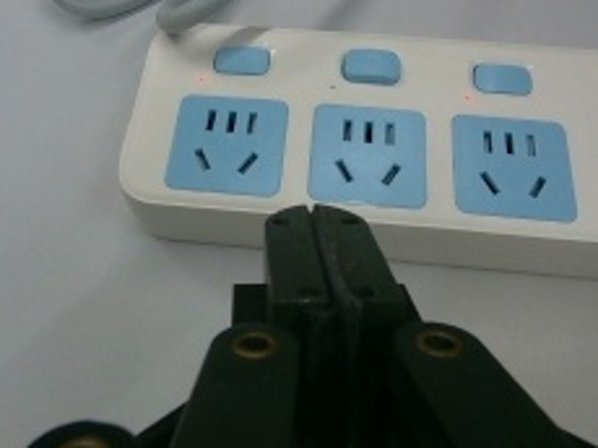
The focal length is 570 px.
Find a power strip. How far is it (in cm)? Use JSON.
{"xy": [404, 149], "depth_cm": 17.1}
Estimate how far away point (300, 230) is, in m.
0.11
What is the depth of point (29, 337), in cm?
17.8
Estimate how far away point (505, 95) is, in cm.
18.0
